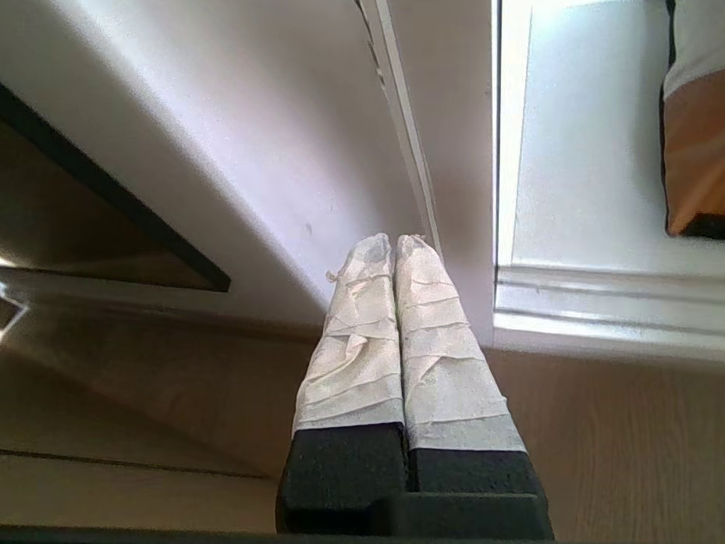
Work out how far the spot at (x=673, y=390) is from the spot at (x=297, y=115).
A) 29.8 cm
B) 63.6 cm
B)
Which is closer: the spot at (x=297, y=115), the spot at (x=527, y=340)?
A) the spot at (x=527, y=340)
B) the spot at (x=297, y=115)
B)
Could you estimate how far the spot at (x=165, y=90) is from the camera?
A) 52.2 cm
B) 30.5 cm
B)
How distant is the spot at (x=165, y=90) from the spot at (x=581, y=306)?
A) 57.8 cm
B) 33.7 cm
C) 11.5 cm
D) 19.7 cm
A)
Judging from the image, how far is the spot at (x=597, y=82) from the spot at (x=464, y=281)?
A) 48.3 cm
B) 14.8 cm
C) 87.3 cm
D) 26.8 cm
A)
